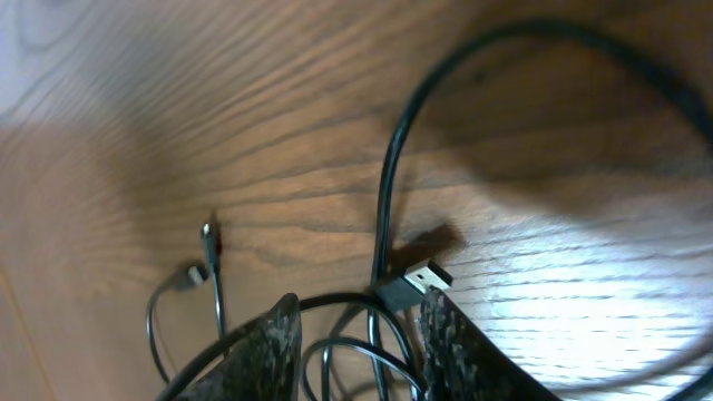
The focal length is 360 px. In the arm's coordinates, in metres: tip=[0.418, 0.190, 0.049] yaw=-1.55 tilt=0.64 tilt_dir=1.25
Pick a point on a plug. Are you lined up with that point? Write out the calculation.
Plug: pixel (399, 290)
Spot straight below the gripper: (416, 279)
Offset right in the picture ≈ -0.008 m
Offset up in the picture ≈ -0.008 m
Picture right, in the arm's axes = (cos(yaw), sin(yaw)) = (cos(-1.55), sin(-1.55)) = (0.021, -1.000)
Picture up, in the arm's axes = (-sin(yaw), cos(yaw)) = (1.000, 0.021)
Move = offset right × picture right + offset up × picture up = -0.008 × (0.021, -1.000) + (-0.008) × (1.000, 0.021) = (-0.008, 0.008) m
Goal = tip + move = (0.418, 0.190) + (-0.008, 0.008) = (0.410, 0.198) m
Length of the move = √((-0.008)² + 0.008²) = 0.011 m
Lined up (within 0.02 m)? 0.011 < 0.02, so yes
